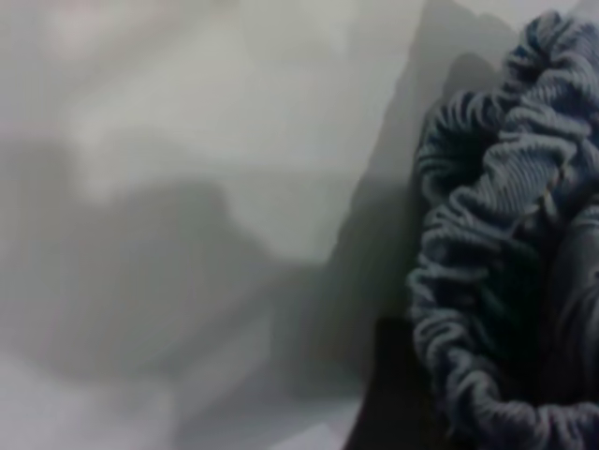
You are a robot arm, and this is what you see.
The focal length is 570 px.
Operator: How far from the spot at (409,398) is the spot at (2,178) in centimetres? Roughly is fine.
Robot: 7
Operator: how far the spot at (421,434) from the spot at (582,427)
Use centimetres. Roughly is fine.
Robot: 3
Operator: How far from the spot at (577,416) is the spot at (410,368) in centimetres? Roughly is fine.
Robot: 3
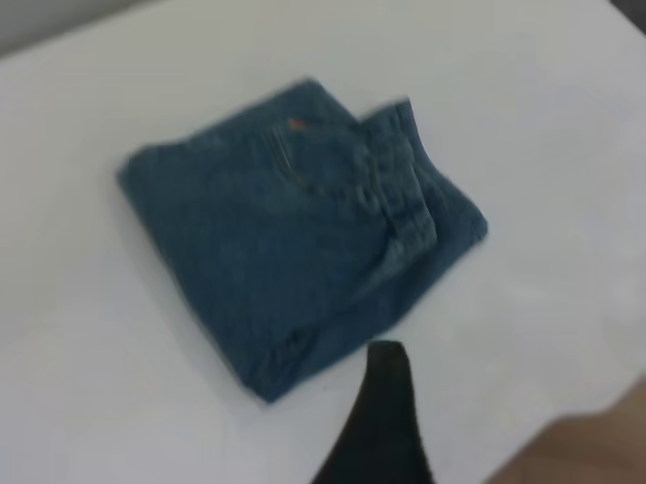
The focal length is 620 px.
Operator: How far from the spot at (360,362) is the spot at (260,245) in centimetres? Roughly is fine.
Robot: 13
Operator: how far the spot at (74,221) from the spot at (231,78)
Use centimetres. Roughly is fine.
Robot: 22
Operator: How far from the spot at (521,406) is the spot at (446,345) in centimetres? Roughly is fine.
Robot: 8
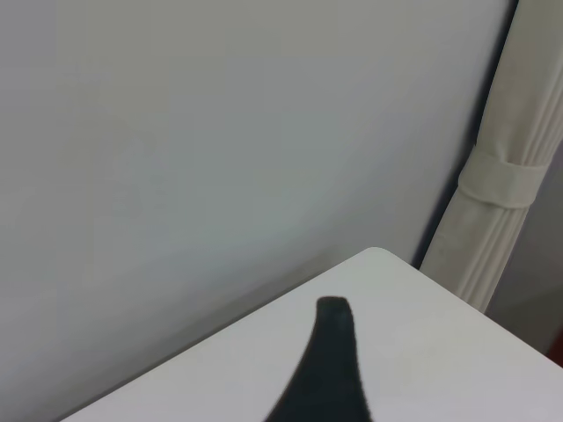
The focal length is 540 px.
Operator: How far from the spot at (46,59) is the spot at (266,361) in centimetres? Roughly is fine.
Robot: 43
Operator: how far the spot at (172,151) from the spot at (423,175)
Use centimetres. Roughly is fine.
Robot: 64
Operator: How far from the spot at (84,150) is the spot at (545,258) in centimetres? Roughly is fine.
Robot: 133
